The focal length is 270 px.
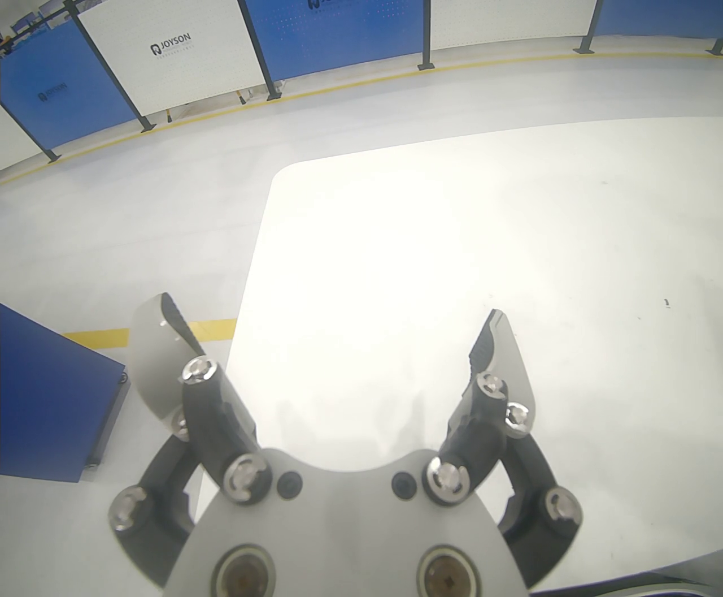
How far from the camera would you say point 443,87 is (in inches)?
83.44

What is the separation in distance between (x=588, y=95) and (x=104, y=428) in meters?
3.358

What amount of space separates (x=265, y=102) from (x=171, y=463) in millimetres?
3372

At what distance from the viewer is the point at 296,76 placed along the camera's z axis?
2595 mm

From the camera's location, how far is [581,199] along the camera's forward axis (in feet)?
1.183

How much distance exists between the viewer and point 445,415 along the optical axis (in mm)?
242

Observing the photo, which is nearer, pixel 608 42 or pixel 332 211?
pixel 332 211

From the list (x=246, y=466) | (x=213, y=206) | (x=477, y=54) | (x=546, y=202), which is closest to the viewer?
(x=246, y=466)

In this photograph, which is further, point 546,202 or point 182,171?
point 182,171

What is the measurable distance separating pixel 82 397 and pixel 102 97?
137.73 inches

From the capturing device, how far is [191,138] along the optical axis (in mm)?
2510

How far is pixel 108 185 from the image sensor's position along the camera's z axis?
7.506ft

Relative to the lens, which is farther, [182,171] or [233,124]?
[233,124]

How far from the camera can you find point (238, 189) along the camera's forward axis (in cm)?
181.4

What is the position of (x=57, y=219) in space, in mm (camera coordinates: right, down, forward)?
(-2515, -677, 2131)

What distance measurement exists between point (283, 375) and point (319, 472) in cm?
24.0

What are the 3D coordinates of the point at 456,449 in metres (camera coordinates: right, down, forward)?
(0.029, 0.041, 0.072)

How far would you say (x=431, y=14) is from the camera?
208.9 cm

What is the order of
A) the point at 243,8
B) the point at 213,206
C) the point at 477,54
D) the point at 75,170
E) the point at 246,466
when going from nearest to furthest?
the point at 246,466 < the point at 213,206 < the point at 243,8 < the point at 477,54 < the point at 75,170

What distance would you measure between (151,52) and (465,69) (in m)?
2.872

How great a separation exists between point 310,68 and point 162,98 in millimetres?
1650

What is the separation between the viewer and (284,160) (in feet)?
6.331

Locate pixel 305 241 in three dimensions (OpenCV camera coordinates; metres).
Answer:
(-0.068, -0.084, 0.402)
